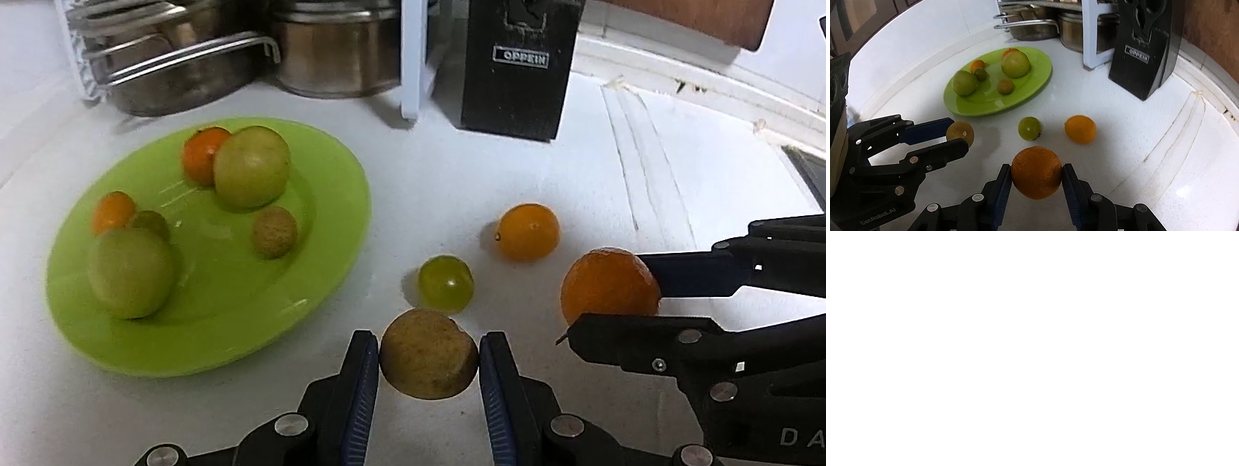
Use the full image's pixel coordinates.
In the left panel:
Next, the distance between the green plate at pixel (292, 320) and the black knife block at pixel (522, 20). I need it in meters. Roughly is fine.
About 0.26 m.
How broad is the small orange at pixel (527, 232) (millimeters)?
About 39 mm.
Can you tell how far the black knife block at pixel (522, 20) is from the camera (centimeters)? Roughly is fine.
About 29 cm.
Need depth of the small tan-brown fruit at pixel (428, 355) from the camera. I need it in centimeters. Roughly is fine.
About 12 cm.
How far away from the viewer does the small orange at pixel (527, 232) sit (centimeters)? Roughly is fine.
About 23 cm.
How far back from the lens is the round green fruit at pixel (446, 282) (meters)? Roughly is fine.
About 0.21 m.
